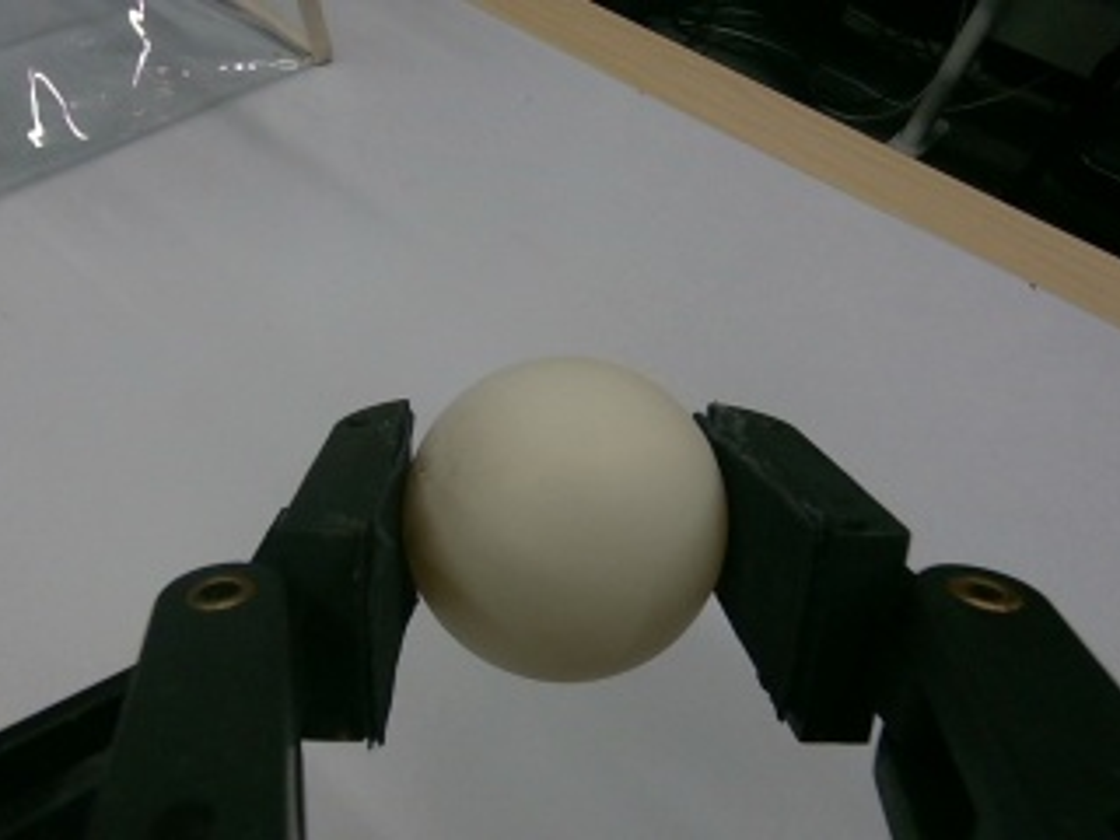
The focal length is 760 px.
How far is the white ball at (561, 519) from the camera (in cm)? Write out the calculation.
Actual span ~ 3.6 cm
Endpoints: (409, 539), (721, 500)
Apparent span = sqrt((721 - 409)**2 + (539 - 500)**2) = 314 px
Distance from the camera = focal length * actual span / apparent span = 760 * 3.6 / 314 = 8.7 cm
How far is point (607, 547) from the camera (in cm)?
7.9
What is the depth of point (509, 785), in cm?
18.7
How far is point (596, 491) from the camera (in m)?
0.08
